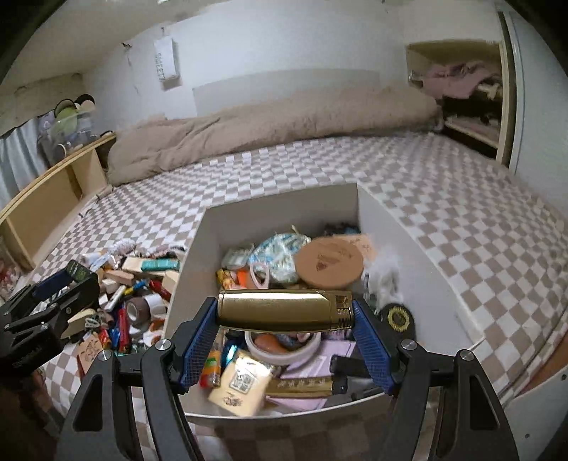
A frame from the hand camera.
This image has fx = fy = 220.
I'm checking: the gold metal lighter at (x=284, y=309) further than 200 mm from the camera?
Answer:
no
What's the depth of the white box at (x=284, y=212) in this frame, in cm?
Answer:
I'd say 36.7 cm.
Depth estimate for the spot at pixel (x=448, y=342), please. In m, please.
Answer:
About 0.153 m.
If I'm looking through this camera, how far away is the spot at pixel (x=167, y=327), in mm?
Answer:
Close to 167 mm.
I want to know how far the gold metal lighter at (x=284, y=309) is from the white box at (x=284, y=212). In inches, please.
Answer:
They're about 10.8 in apart.
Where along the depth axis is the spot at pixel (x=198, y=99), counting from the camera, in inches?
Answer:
Somewhere near 40.5 in.
